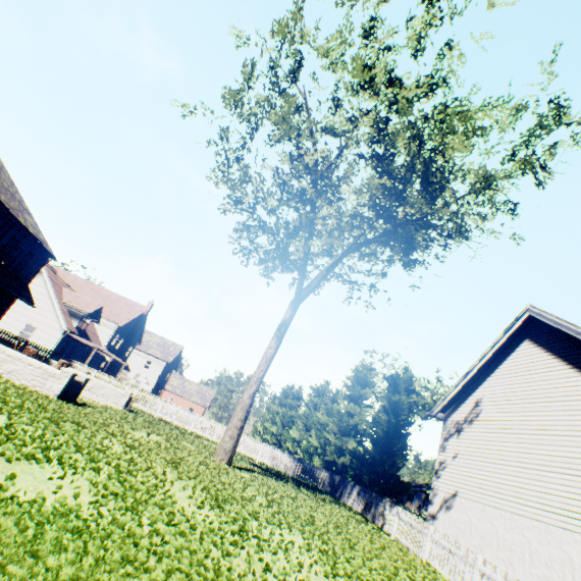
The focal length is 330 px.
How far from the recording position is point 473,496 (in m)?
13.0

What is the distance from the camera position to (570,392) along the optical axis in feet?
37.2

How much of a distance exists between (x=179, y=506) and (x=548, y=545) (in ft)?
36.4

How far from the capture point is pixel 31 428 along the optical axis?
6555 mm

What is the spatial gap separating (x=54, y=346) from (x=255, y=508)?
27494mm

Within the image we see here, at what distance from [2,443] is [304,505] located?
32.1ft

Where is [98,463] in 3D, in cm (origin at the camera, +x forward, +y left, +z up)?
(602, 370, -333)

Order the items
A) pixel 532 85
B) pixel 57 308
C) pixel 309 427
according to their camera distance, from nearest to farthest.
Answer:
pixel 532 85, pixel 57 308, pixel 309 427

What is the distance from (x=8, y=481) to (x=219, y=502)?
13.5 ft

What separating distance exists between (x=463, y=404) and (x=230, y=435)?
1107 cm

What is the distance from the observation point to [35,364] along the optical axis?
10.9m

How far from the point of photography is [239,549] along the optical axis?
16.6ft

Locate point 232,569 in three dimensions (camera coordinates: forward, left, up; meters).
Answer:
(4.43, 0.81, -3.89)

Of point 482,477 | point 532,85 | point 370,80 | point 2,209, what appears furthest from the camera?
point 2,209

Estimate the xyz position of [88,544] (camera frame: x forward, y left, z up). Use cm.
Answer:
(357, 233, -292)

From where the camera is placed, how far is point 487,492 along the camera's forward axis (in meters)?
12.5

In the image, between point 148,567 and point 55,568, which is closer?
point 55,568

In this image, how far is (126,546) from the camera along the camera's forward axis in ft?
12.5

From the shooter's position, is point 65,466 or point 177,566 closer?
point 177,566

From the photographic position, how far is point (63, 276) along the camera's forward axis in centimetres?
4256

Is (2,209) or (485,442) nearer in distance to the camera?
(485,442)

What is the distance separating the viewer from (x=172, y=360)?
56.4 metres

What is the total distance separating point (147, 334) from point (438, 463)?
55.8 meters
